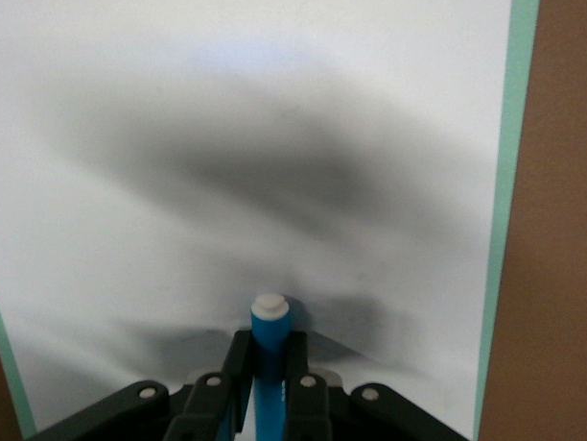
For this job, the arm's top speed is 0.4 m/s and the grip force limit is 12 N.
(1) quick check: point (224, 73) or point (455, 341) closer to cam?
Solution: point (224, 73)
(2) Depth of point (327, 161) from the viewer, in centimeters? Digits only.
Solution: 14
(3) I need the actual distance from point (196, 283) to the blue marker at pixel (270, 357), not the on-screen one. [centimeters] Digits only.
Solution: 4
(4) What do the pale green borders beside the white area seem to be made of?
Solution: They seem to be made of adhesive tape.
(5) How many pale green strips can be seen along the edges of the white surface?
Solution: Two strips
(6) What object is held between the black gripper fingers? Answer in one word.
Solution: Marker
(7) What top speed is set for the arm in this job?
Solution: The arm's top speed is set to 0.4 m/s.
